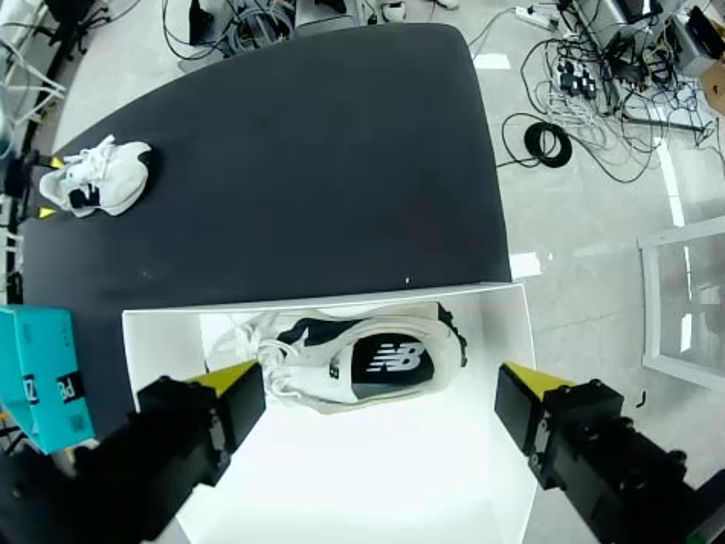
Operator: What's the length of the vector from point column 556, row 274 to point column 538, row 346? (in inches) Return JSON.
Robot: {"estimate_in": 10.8}
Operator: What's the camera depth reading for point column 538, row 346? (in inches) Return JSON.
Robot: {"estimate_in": 40.8}
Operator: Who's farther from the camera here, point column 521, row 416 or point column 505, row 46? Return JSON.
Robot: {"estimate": "point column 505, row 46"}
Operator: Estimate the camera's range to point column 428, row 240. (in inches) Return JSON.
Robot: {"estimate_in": 14.2}
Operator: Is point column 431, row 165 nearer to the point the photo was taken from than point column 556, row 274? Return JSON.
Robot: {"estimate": true}
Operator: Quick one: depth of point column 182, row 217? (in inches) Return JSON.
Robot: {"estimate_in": 16.3}
